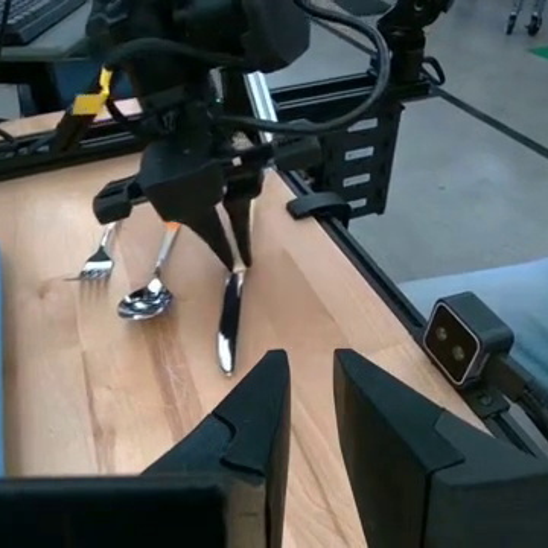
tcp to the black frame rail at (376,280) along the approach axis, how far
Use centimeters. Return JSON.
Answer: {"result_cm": 28.5}
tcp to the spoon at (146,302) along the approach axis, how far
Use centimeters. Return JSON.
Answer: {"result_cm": 26.0}
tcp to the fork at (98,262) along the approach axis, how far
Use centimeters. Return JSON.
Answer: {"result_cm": 31.7}
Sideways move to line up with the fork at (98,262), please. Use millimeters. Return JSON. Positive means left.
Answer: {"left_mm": 154}
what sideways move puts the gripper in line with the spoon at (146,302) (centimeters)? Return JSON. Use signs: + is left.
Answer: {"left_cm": 10.0}
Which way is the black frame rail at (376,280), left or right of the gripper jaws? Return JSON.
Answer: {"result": "right"}
